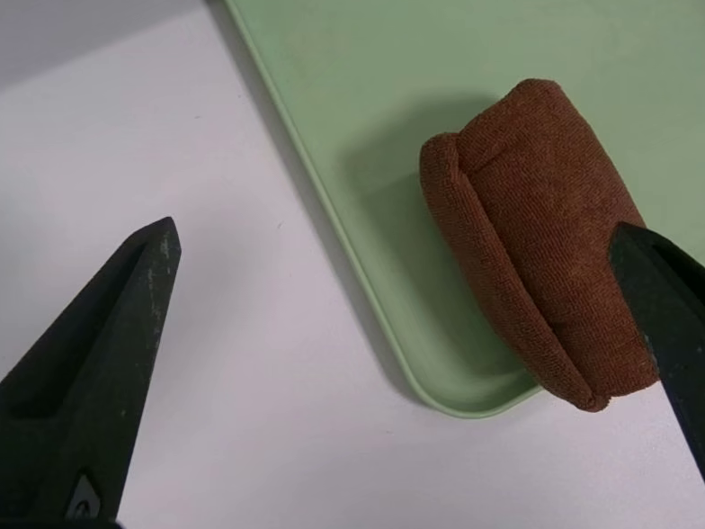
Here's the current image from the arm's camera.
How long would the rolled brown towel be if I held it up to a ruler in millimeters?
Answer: Around 120 millimeters
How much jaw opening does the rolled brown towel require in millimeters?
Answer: Around 72 millimeters
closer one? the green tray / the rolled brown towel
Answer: The rolled brown towel
